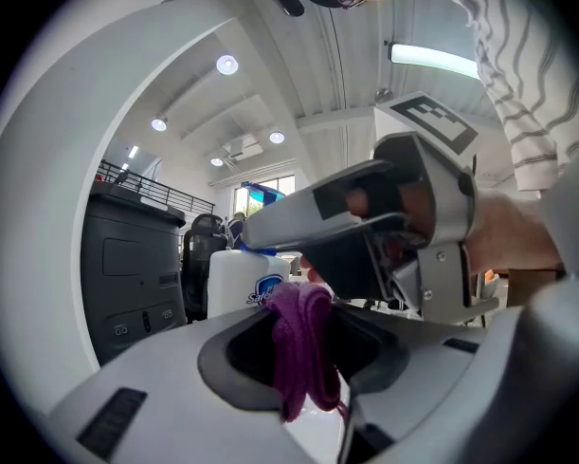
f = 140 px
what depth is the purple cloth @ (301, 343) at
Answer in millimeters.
56 mm.
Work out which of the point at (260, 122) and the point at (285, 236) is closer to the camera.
The point at (285, 236).
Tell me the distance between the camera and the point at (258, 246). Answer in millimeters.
109 mm.
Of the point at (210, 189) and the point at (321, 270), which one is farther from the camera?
The point at (210, 189).
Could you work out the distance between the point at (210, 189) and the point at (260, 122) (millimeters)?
3732 mm.
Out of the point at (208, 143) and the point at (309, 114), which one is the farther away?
The point at (208, 143).
